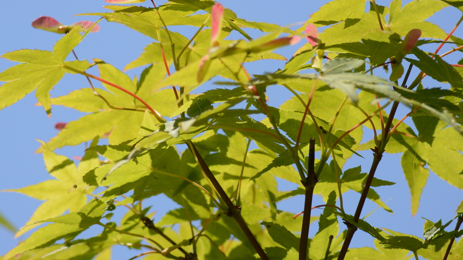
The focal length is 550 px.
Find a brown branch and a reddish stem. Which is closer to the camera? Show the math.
Brown branch: pixel (228, 203), depth ≈ 20.0 cm
Reddish stem: pixel (164, 53), depth ≈ 24.0 cm
Comparison: 20.0 < 24.0
Closer: brown branch
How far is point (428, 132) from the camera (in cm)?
24.1
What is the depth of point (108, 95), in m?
0.27
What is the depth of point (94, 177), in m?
0.20
